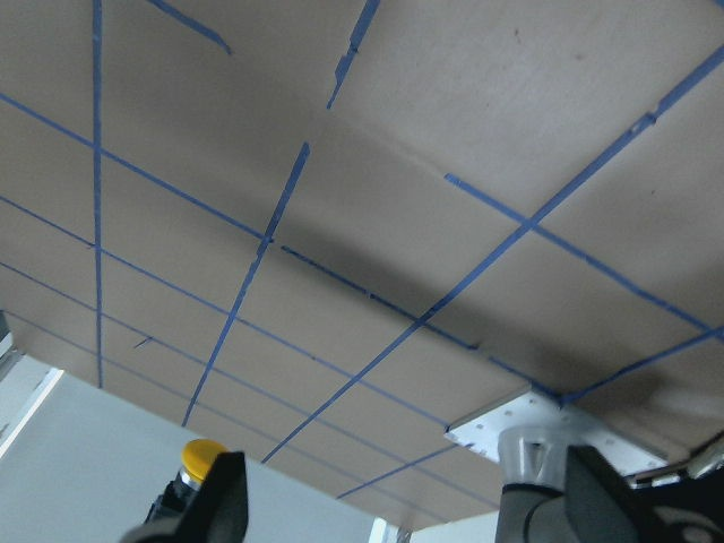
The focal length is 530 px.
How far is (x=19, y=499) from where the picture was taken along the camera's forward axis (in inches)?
83.65

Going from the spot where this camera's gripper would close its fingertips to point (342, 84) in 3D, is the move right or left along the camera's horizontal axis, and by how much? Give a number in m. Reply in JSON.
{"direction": "left", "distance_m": 0.032}

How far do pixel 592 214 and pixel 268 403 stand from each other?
0.816 metres

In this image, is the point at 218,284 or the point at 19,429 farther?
the point at 19,429

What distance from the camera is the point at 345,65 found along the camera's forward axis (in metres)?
0.477

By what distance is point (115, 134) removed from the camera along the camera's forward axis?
2.081ft

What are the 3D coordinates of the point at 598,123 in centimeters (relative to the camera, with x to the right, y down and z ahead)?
(20.2, -12.8, 44.9)

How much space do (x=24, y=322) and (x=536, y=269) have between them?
3.682 ft

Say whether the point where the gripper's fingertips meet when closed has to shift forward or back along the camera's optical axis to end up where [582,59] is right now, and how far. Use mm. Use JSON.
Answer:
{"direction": "forward", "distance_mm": 253}

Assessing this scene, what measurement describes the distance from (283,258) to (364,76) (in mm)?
313

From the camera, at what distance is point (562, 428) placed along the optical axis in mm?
806

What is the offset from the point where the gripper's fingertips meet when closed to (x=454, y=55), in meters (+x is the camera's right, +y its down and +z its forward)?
(0.064, -0.241, 0.281)

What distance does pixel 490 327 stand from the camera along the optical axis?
0.701m

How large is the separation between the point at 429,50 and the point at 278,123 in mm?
183

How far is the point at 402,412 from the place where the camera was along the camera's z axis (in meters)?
0.969

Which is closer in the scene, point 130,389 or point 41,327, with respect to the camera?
point 41,327

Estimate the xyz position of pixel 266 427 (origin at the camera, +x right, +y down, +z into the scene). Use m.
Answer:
(-0.229, 0.363, 1.242)

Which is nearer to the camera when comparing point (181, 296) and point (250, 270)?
point (250, 270)

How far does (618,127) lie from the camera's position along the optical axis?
17.53 inches

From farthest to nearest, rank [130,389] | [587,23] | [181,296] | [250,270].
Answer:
[130,389] > [181,296] > [250,270] > [587,23]

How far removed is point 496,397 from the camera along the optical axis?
83.3 centimetres

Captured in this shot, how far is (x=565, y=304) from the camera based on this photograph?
24.68 inches

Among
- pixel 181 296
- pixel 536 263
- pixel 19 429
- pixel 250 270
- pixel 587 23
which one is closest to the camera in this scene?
pixel 587 23

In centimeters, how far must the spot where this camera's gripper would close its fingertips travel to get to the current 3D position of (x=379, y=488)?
125.6

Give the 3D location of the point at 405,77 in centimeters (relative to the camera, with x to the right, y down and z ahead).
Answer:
(3.8, -17.5, 47.0)

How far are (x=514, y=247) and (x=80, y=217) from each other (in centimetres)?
63.4

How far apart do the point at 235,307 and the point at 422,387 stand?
33.6cm
